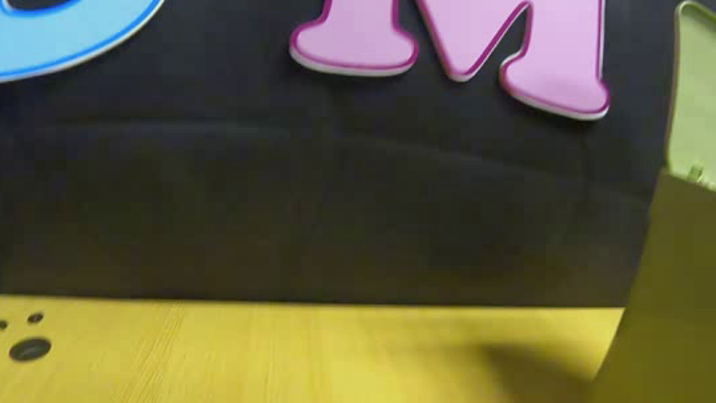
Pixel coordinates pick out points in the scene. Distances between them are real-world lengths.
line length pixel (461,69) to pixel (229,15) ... 225 mm.
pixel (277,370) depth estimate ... 397 mm.
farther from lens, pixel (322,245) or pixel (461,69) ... Pixel (322,245).
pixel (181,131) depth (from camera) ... 397 mm.
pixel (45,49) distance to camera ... 315 mm.
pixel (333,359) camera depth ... 427 mm.
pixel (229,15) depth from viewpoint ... 359 mm.
